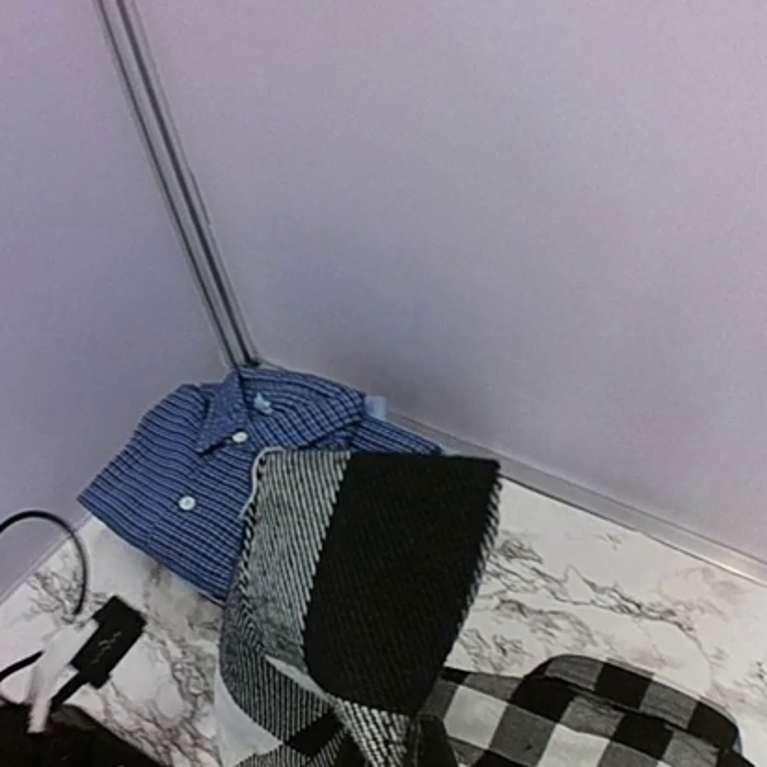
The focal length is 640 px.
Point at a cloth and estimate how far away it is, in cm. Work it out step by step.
Position in the image: (172, 492)
Edge pixels: (130, 543), (351, 389)
Size in pixels = √((351 - 130)² + (543 - 389)²) = 269 px
Real size ≈ 24.1 cm
Distance = focal length · real size / size in pixels = 640 · 24.1 / 269 = 57.3 cm
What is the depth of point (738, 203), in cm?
32.5
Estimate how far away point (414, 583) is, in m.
0.09
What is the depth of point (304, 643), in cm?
8.7
